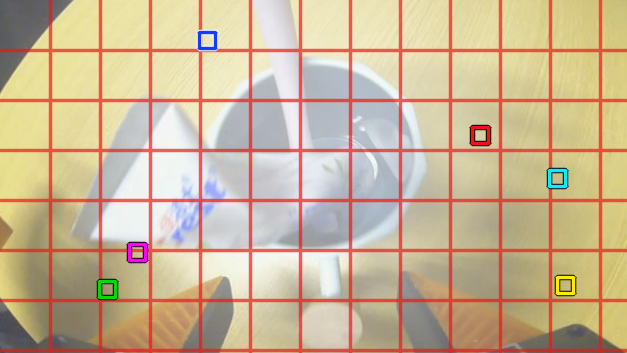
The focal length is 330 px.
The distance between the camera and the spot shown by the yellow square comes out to 0.17 meters.
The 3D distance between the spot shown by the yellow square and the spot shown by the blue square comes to 0.37 meters.
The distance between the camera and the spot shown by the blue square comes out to 0.25 meters.
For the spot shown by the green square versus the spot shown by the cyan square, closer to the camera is the spot shown by the cyan square.
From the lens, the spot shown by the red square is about 0.21 meters away.
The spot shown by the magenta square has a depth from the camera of 0.23 meters.
